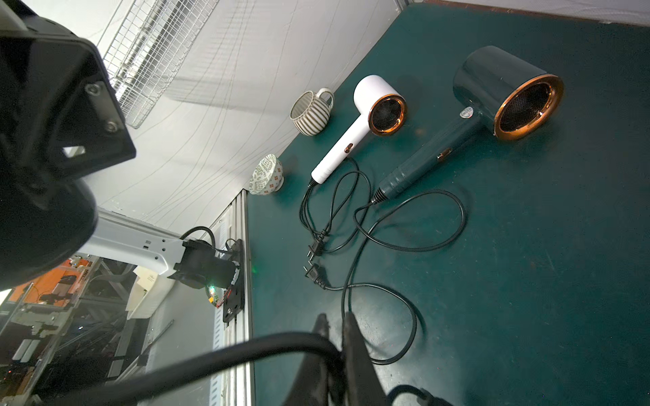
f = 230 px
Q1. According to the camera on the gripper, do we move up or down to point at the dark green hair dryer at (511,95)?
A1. up

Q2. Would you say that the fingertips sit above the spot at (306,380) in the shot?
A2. Yep

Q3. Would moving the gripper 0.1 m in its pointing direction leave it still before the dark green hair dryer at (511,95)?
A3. Yep

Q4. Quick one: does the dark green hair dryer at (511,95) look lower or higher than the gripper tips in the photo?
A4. Higher

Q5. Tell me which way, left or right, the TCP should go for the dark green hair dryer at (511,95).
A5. right

